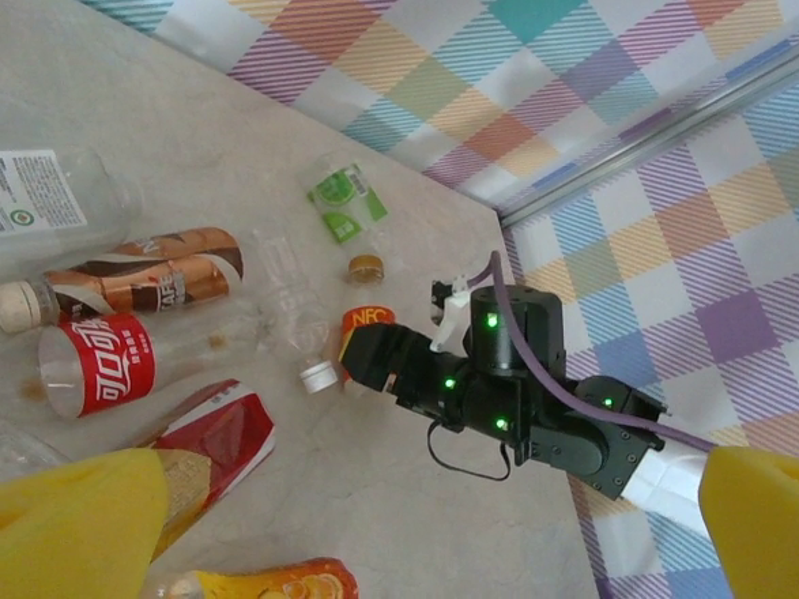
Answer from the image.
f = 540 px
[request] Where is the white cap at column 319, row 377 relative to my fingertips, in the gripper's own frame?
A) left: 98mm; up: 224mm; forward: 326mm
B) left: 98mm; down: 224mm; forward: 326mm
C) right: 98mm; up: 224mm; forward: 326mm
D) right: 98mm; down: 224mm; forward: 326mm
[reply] B) left: 98mm; down: 224mm; forward: 326mm
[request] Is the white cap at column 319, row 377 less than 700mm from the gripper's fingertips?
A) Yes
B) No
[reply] A) Yes
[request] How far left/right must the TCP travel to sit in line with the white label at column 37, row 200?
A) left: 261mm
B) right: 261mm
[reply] A) left: 261mm
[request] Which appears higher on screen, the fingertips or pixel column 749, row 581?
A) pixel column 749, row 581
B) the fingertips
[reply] B) the fingertips
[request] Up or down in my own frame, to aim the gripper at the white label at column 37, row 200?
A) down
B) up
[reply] A) down
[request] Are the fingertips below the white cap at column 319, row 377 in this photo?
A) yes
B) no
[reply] A) yes
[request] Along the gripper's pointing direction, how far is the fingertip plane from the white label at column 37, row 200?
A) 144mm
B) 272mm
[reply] B) 272mm
